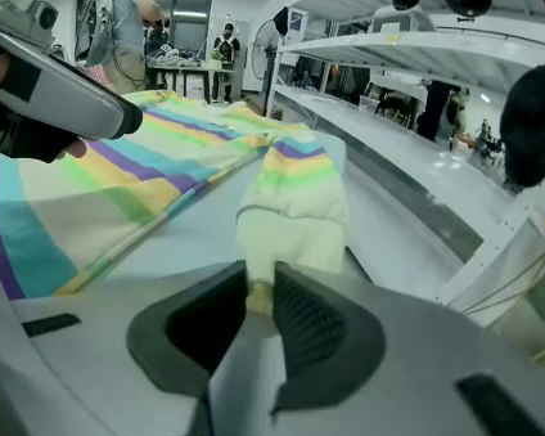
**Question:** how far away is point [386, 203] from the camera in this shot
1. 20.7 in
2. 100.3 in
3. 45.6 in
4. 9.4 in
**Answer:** 3. 45.6 in

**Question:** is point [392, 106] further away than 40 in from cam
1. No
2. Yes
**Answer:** 2. Yes

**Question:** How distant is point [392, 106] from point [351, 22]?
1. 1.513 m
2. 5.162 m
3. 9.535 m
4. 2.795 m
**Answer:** 1. 1.513 m

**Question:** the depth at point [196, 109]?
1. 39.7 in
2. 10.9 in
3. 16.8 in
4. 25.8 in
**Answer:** 3. 16.8 in

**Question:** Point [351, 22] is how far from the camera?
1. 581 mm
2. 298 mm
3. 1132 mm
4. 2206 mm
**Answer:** 3. 1132 mm

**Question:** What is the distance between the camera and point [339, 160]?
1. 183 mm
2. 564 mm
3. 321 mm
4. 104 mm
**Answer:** 3. 321 mm

